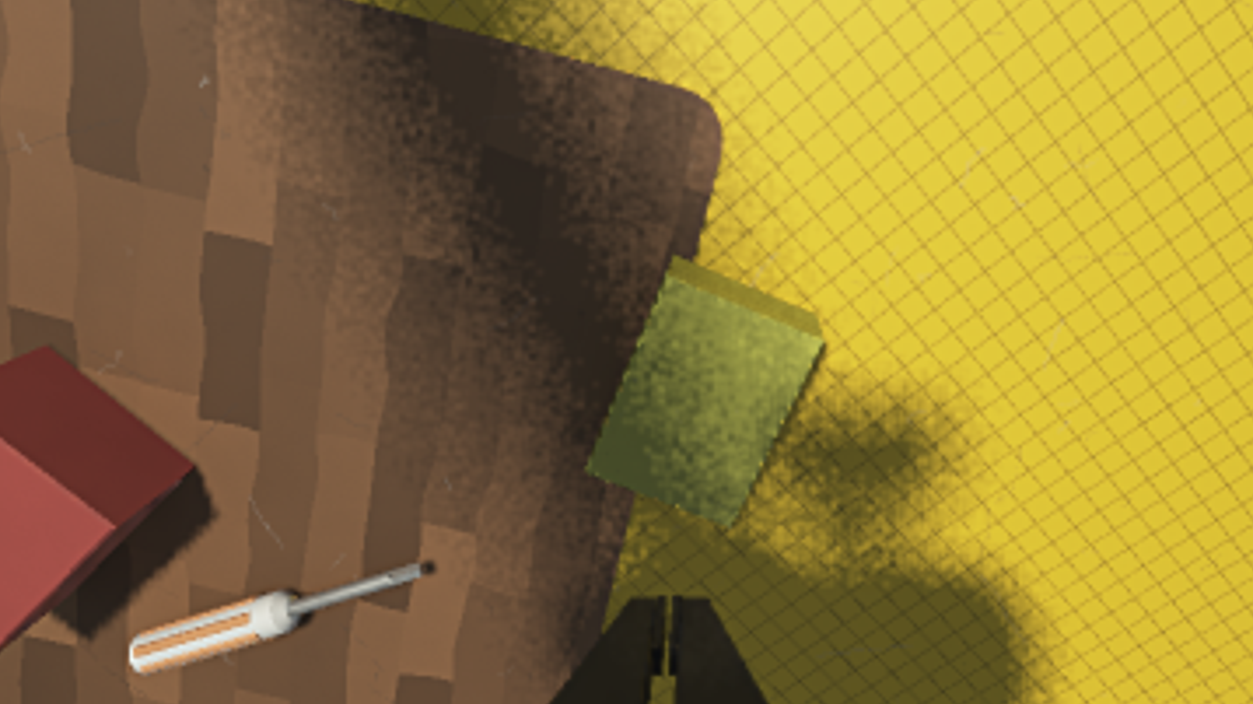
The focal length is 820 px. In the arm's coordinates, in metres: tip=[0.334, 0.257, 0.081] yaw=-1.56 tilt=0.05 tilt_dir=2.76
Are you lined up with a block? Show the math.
Block: pixel (705, 390)
Going straight down, the gripper lands at: (691, 427)
Offset right in the image ≈ 0.003 m
Offset up in the image ≈ 0.011 m
Image right, in the arm's axes = (cos(yaw), sin(yaw)) = (cos(-1.56), sin(-1.56)) = (0.011, -1.000)
Image up, in the arm's axes = (-sin(yaw), cos(yaw)) = (1.000, 0.011)
Move = offset right × image right + offset up × image up = 0.003 × (0.011, -1.000) + 0.011 × (1.000, 0.011) = (0.011, -0.003) m
New position = tip + move = (0.334, 0.257) + (0.011, -0.003) = (0.345, 0.254) m
Length of the move = √(0.011² + (-0.003)²) = 0.011 m
Lined up (within 0.02 m)? 0.011 < 0.02, so yes
